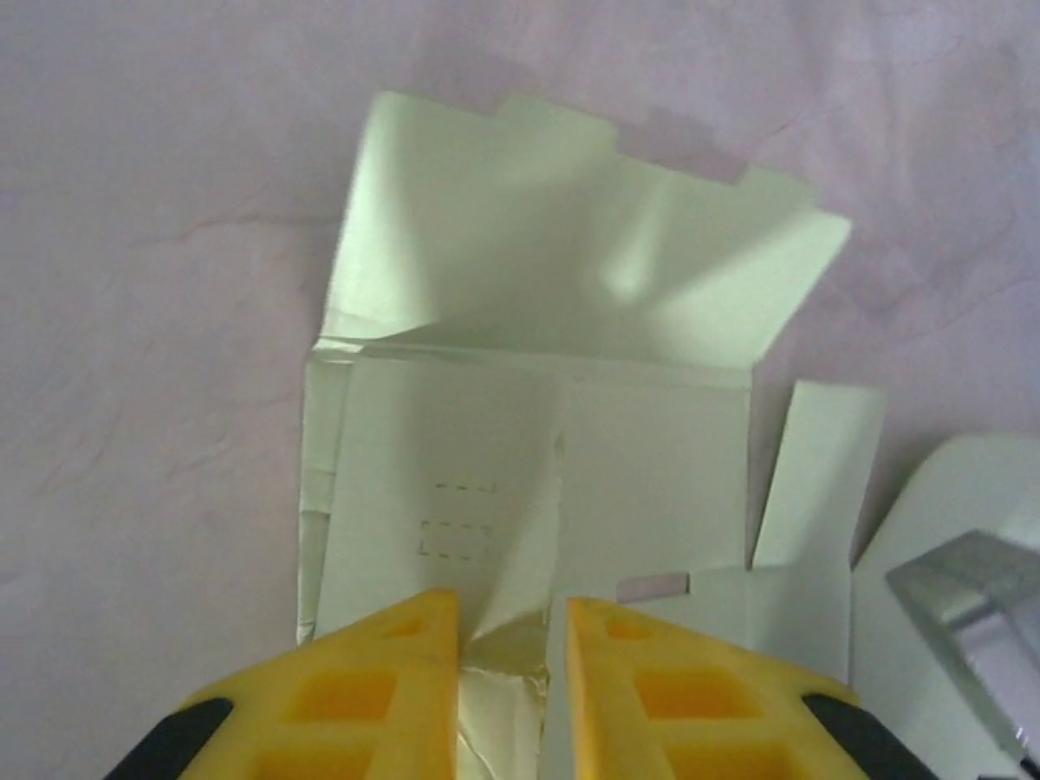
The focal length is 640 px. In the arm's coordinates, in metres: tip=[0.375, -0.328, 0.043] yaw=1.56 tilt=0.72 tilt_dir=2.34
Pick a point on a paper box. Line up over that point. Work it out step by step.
Paper box: pixel (537, 470)
Spot straight below the gripper: (476, 612)
Error right in the picture ≈ 0.012 m
Error up in the picture ≈ 0.022 m
Picture right, in the arm's axes = (cos(yaw), sin(yaw)) = (cos(1.56), sin(1.56)) = (0.011, 1.000)
Picture up, in the arm's axes = (-sin(yaw), cos(yaw)) = (-1.000, 0.011)
Move = error right · picture right + error up · picture up = 0.012 · (0.011, 1.000) + 0.022 · (-1.000, 0.011) = (-0.022, 0.012) m
New position = tip + move = (0.375, -0.328) + (-0.022, 0.012) = (0.353, -0.316) m
Length of the move = √((-0.022)² + 0.012²) = 0.025 m
Already lined up (within 0.02 m)? 0.025 ≥ 0.02, so no
